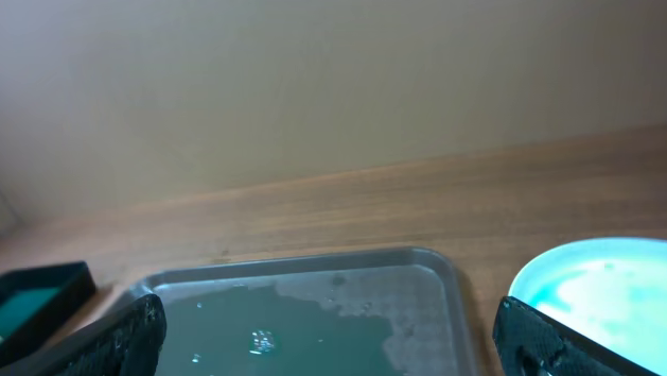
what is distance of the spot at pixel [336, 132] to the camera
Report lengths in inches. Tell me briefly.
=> The spot at pixel [336, 132] has a depth from the camera of 23.9 in.
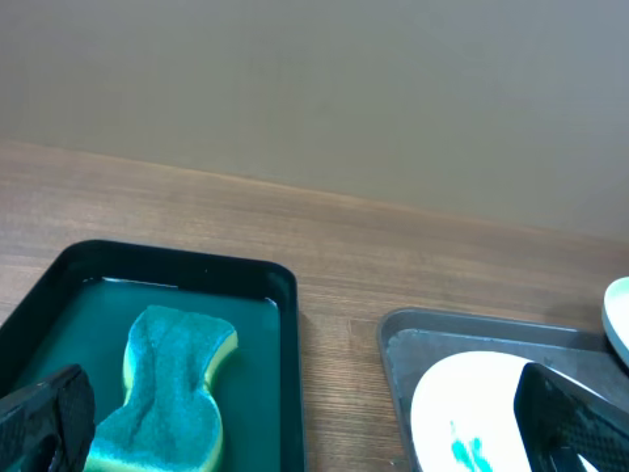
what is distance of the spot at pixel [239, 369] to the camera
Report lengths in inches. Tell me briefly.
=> The spot at pixel [239, 369] has a depth from the camera of 12.2 in.
